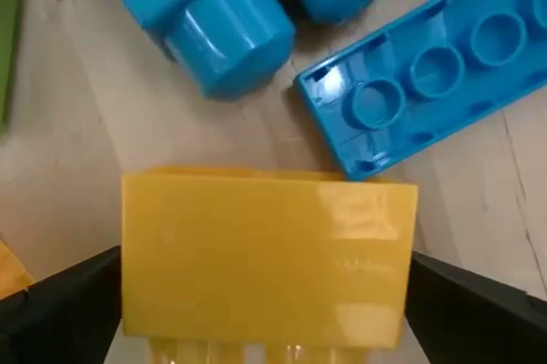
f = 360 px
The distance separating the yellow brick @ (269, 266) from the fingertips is 31 millimetres.
